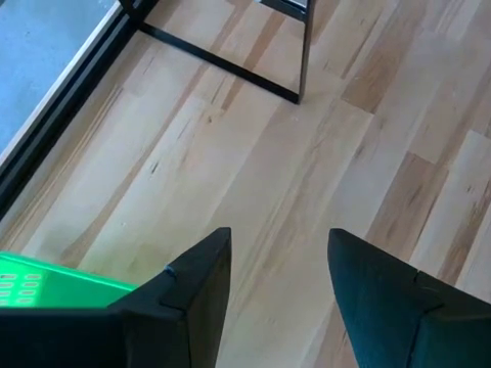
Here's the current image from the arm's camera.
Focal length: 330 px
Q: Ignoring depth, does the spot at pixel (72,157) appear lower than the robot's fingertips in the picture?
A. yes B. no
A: B
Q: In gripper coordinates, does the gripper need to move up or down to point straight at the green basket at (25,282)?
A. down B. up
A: A
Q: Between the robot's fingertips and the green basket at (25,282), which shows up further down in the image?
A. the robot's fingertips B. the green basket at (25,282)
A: B
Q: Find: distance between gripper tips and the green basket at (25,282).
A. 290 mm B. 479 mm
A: A
